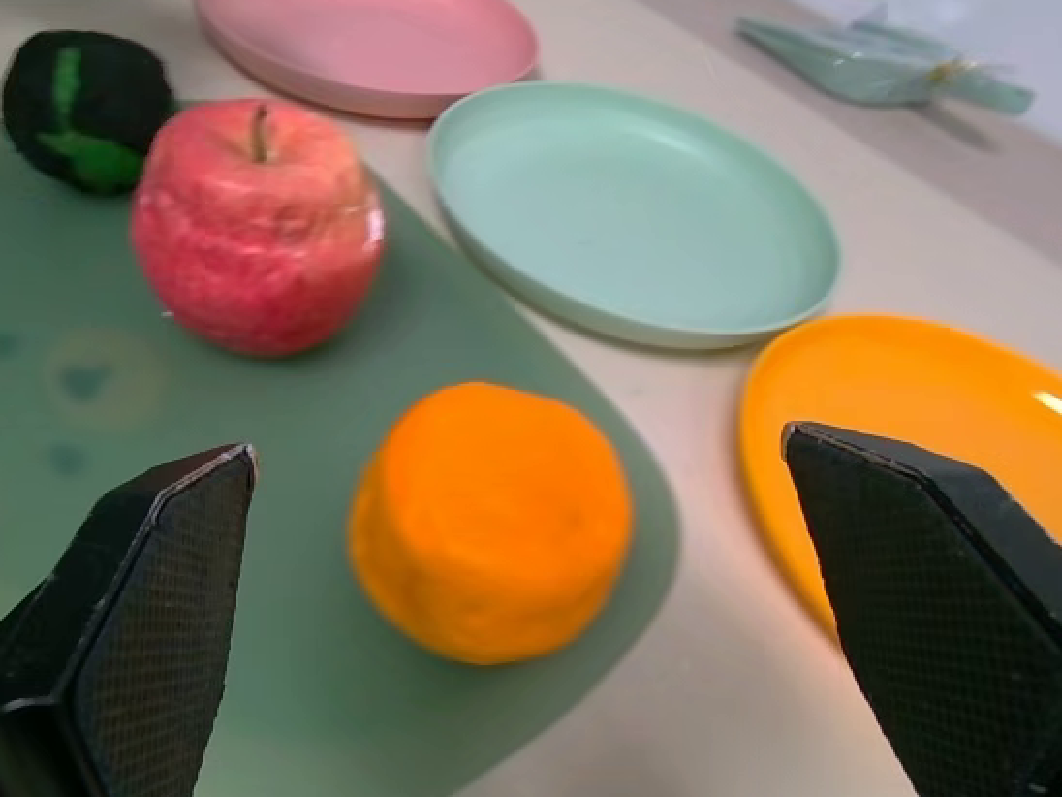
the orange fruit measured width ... 7 centimeters
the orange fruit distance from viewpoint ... 18 centimeters
